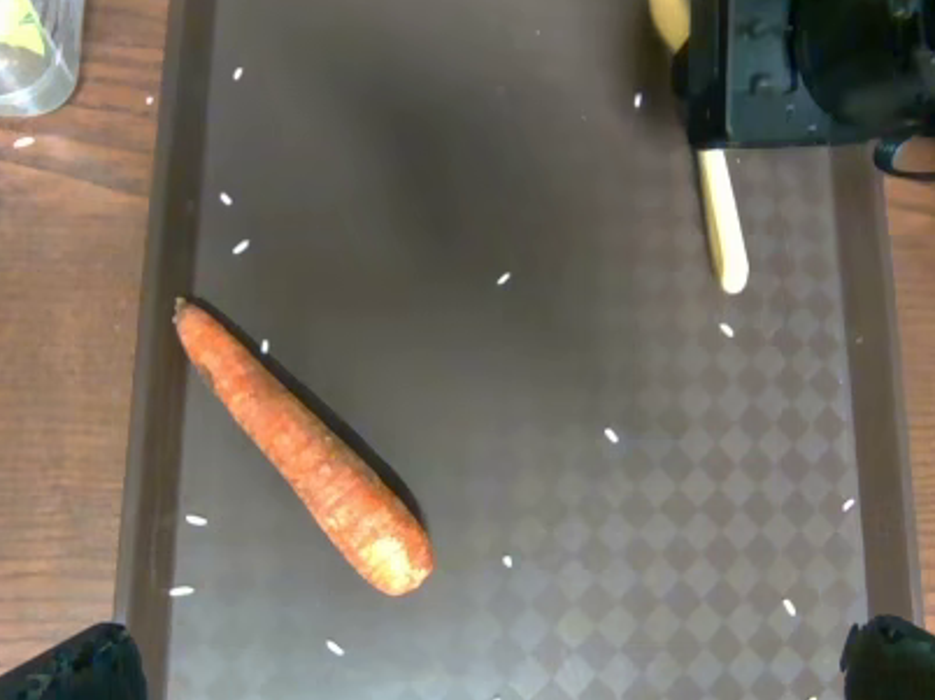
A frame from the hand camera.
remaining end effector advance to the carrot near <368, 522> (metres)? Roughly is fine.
0.13 metres
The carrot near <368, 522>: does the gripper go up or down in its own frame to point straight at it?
down
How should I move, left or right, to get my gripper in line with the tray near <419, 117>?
left
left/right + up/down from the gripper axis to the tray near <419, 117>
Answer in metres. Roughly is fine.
0.03 metres to the left, 0.04 metres up
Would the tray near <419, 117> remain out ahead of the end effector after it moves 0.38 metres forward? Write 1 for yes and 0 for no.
0
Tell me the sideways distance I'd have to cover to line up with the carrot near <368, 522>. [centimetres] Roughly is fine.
4 centimetres to the left
